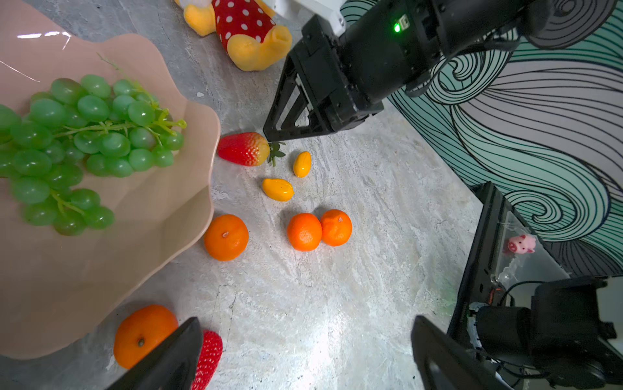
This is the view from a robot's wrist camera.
- approach-axis distance from the gripper tips to the fruit bowl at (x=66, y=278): 60 mm
- TCP proximity winner the strawberry at (x=245, y=149) vs the yellow plush toy: The strawberry
- the fruit bowl side relative to gripper (left/right): Left
